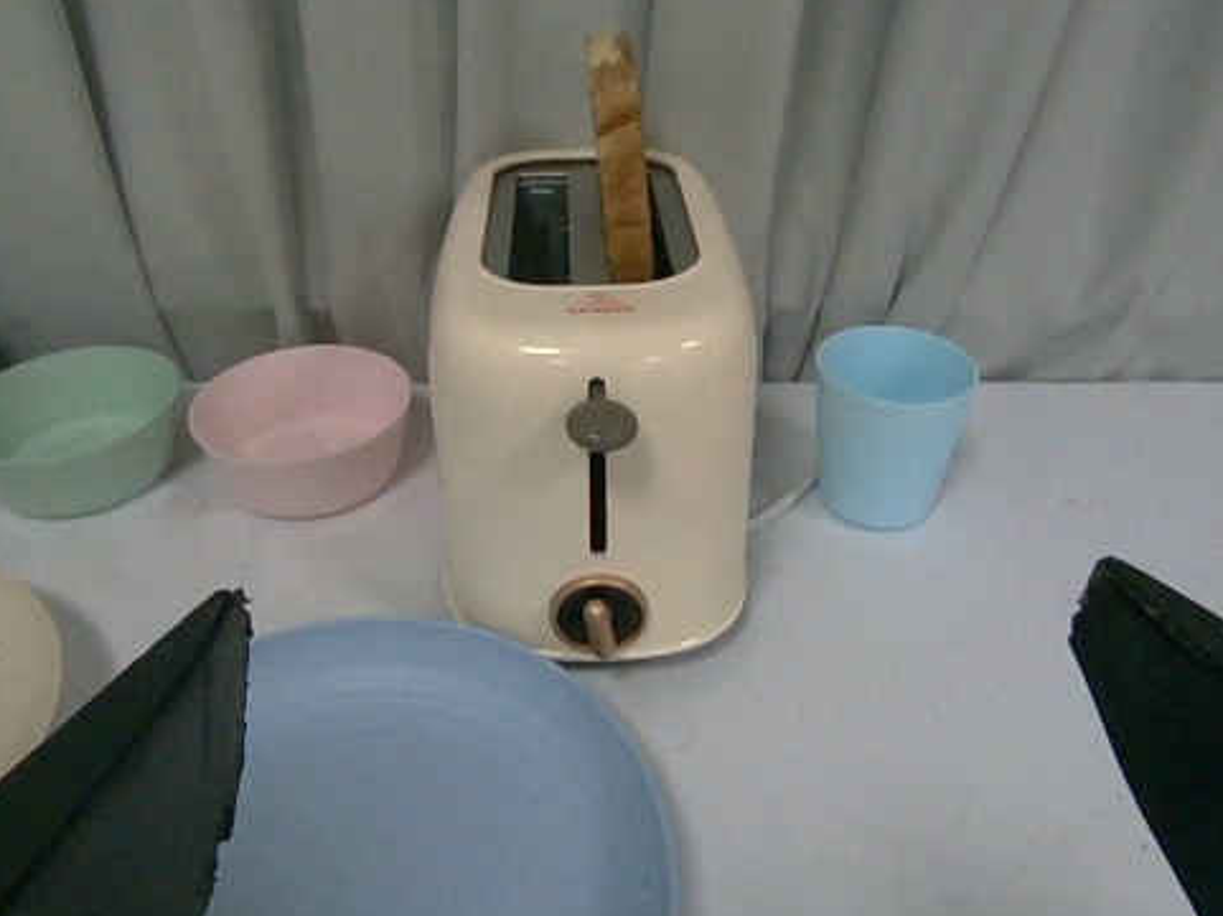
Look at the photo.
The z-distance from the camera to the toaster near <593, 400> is 357 mm.
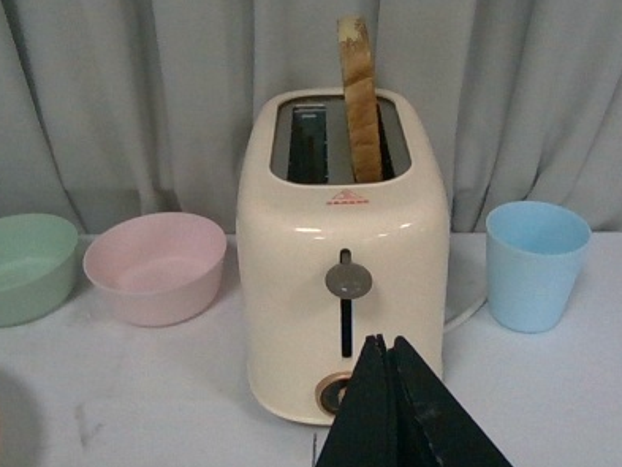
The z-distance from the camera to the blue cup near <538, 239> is 508 mm.
